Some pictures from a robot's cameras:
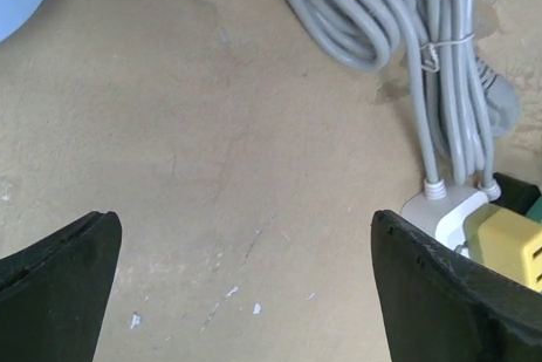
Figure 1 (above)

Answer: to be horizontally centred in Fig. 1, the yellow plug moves left.
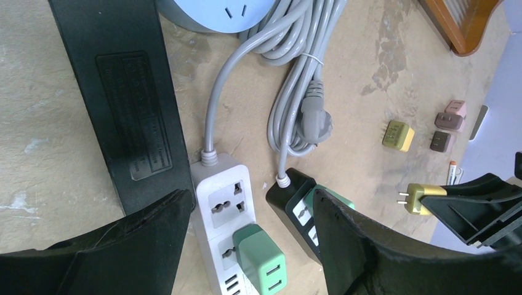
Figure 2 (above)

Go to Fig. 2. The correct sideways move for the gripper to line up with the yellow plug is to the right.
